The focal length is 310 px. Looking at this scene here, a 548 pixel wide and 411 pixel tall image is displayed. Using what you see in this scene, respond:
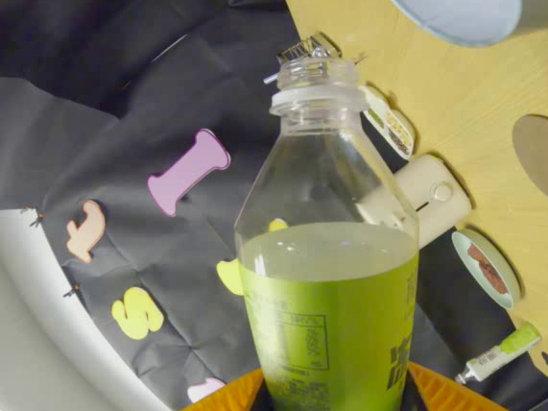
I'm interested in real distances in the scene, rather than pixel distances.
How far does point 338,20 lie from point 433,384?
1.875 ft

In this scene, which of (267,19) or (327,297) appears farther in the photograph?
(267,19)

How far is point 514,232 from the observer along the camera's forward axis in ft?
1.39

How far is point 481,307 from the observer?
2.063 feet

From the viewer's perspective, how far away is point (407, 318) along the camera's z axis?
0.299ft

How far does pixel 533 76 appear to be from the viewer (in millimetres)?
157

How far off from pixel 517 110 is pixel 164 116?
901 millimetres

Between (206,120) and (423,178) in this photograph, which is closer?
(423,178)

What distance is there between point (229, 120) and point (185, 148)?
0.522 ft

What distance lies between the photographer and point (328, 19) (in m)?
0.47

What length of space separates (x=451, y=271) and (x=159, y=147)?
912mm

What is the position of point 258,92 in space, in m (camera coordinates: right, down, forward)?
(-0.056, -0.357, 0.805)

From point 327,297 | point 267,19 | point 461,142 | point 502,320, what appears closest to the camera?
point 327,297

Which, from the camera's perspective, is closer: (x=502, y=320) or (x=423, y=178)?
(x=423, y=178)

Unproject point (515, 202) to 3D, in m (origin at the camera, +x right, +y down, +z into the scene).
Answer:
(0.351, -0.017, 0.355)

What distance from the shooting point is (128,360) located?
100.5cm

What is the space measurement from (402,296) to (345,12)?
485 mm

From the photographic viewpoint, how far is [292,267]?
8.5 cm

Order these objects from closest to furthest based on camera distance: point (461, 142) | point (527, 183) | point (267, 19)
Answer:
point (527, 183) < point (461, 142) < point (267, 19)

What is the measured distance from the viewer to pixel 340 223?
85 millimetres

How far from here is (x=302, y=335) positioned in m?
0.09

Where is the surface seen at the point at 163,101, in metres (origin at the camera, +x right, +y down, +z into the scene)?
(-0.359, -0.375, 0.875)

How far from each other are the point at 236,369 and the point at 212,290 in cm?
32.2
